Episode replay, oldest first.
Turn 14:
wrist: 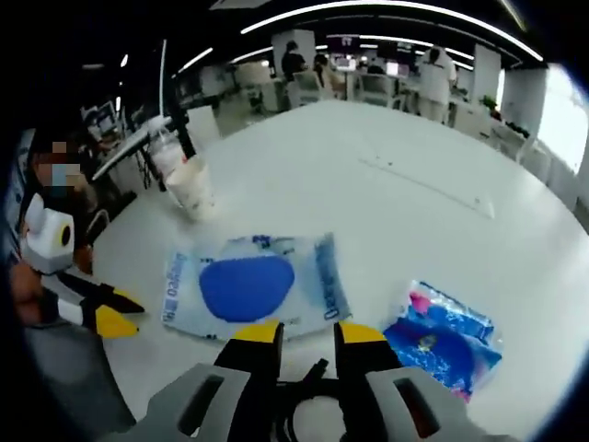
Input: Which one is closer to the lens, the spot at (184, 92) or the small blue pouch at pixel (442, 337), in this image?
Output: the small blue pouch at pixel (442, 337)
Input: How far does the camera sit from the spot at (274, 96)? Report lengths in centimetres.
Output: about 305.2 cm
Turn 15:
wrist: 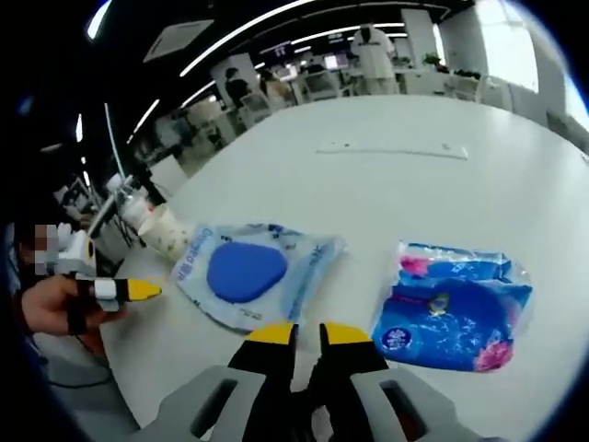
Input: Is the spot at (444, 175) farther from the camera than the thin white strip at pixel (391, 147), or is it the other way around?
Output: the thin white strip at pixel (391, 147)
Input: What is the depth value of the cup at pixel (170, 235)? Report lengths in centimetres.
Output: about 23.4 cm
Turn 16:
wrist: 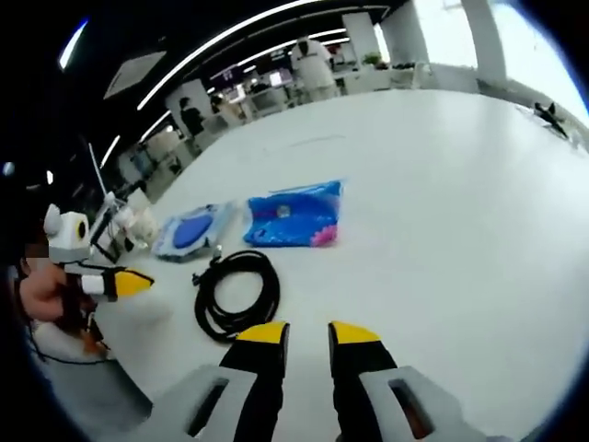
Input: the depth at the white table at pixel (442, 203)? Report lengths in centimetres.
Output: about 19.0 cm
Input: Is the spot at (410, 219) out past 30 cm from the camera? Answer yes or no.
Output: no
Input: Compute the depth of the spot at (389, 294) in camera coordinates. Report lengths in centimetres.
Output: about 14.9 cm
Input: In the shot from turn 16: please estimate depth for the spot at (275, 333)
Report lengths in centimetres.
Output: about 8.3 cm
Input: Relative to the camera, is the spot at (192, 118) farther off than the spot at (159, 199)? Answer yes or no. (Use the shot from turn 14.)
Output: yes
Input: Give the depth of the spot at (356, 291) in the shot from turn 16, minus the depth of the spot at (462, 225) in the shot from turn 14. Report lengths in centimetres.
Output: -6.6 cm
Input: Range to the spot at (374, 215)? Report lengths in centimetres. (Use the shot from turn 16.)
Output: about 21.4 cm
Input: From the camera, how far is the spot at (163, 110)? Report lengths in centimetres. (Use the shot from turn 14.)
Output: about 32.6 cm
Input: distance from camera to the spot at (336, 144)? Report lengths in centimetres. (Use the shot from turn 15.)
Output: about 37.4 cm
